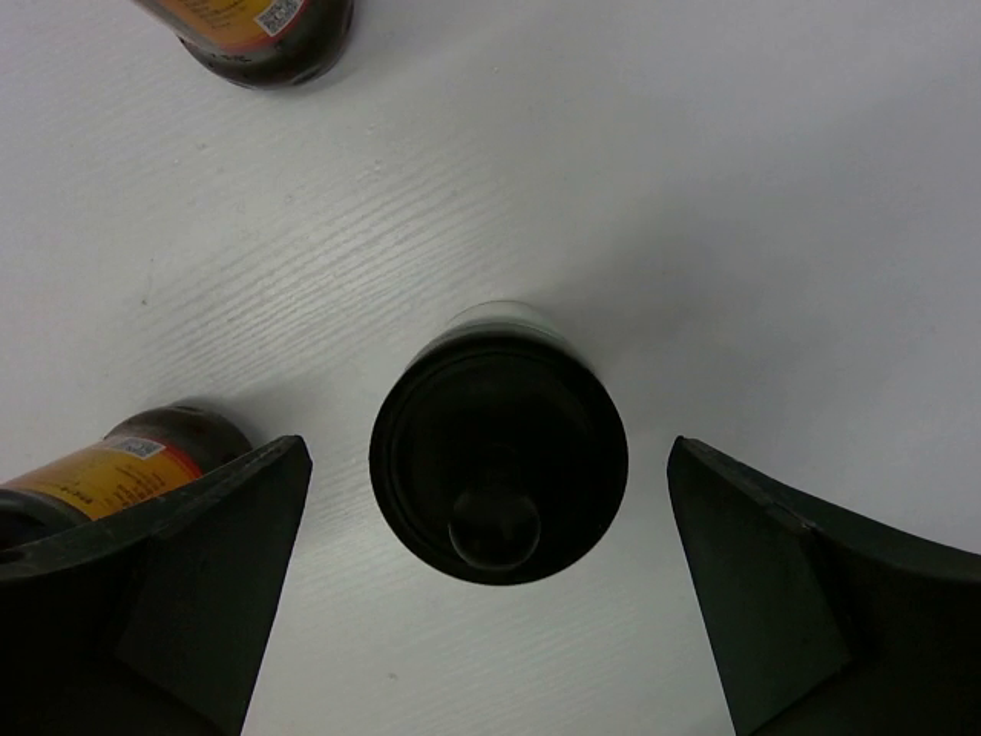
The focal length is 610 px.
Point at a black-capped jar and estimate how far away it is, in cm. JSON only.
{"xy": [498, 459], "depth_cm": 12.3}
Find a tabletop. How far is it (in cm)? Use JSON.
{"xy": [736, 184], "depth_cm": 23.0}
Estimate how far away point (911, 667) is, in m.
0.062
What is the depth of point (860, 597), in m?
0.070
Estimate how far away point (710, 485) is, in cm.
11.9
